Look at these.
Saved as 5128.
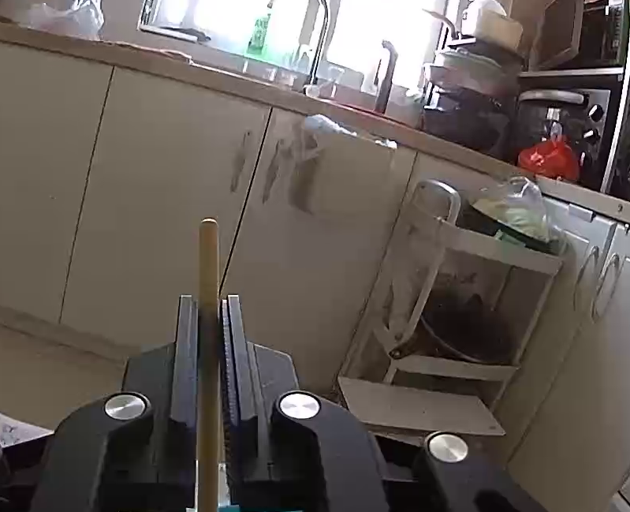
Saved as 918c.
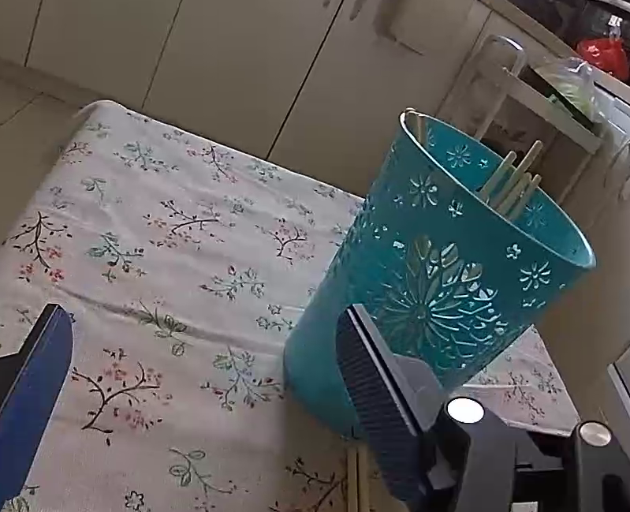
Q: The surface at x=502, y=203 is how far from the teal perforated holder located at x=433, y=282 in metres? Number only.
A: 0.11
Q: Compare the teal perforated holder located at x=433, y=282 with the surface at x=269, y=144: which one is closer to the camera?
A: teal perforated holder located at x=433, y=282
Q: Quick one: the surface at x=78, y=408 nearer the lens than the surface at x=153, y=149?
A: yes
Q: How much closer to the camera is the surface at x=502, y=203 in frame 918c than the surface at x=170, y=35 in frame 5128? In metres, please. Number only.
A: 1.16
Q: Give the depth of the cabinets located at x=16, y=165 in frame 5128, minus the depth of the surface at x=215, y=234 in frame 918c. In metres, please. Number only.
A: 0.62
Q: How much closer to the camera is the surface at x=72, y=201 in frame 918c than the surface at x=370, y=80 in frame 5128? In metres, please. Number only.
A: 1.34
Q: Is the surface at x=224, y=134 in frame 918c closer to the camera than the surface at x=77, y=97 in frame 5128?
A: no
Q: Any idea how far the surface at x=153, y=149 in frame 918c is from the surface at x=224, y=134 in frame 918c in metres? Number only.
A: 0.93
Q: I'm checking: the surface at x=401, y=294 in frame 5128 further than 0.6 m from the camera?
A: yes
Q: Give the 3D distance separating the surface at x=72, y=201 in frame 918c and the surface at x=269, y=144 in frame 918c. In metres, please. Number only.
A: 1.06
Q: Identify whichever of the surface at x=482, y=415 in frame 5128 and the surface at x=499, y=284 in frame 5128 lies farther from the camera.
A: surface at x=499, y=284 in frame 5128
